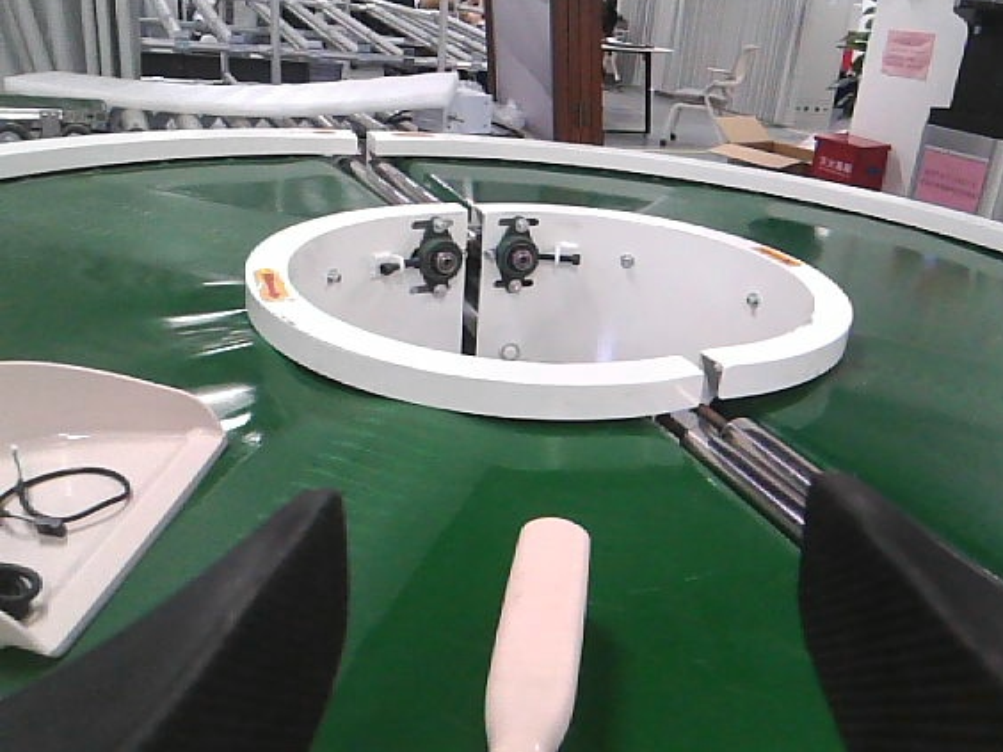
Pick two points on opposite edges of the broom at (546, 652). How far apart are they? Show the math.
Real size ~ 3.7 cm
Edges: (495, 645), (580, 657)
Size in the image = sqrt((580 - 495)**2 + (657 - 645)**2) = 86 px
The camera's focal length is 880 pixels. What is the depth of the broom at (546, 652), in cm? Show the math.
Depth = focal length * real size / size in the image = 880 * 3.7 / 86 = 37.9 cm
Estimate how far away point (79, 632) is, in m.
0.446
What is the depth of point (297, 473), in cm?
59.6
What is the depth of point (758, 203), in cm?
159.8
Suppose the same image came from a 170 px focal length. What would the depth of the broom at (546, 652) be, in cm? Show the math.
Depth = focal length * real size / size in the image = 170 * 3.7 / 86 = 7.3 cm
